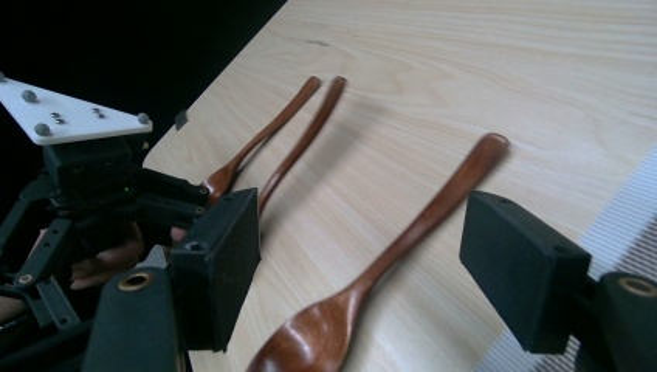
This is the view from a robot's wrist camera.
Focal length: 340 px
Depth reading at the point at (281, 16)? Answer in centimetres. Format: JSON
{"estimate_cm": 48.7}
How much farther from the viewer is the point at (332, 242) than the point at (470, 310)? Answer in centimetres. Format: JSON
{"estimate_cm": 6.3}
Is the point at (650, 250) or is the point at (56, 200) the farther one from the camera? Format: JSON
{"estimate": "point at (56, 200)"}
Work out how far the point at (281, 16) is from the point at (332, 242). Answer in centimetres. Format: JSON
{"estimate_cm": 40.3}
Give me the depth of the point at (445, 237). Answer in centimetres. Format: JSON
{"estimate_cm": 16.7}
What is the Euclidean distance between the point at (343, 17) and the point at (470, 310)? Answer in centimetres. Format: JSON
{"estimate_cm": 32.8}
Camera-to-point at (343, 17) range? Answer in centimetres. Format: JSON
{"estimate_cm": 36.6}
